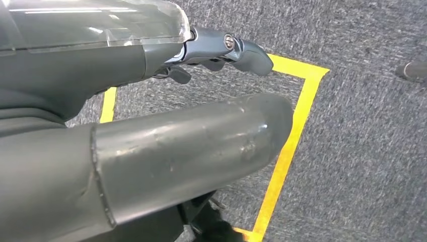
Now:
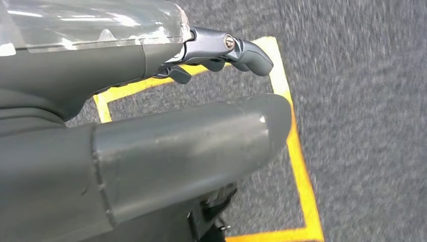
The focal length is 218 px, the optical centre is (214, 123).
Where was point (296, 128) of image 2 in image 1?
hidden
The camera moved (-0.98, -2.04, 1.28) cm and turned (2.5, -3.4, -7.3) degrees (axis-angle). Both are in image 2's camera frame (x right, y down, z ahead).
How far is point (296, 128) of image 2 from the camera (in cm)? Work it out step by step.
Same point in image 1: hidden, so can't triangulate
Depth by eye ≈ 72.1 cm
